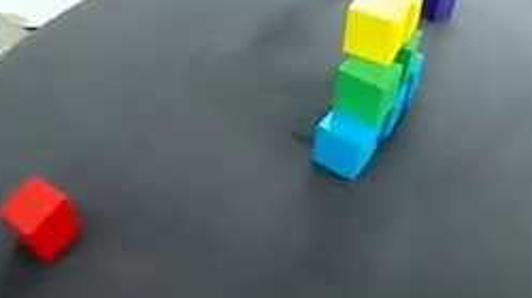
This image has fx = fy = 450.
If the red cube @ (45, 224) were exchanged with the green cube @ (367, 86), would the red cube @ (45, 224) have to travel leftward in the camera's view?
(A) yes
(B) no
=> B
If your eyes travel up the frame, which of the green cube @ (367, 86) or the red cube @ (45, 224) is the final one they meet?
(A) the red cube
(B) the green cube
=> B
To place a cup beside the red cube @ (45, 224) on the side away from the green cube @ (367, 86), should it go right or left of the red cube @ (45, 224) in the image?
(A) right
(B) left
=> B
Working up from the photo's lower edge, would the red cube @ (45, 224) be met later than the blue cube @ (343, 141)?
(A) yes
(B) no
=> B
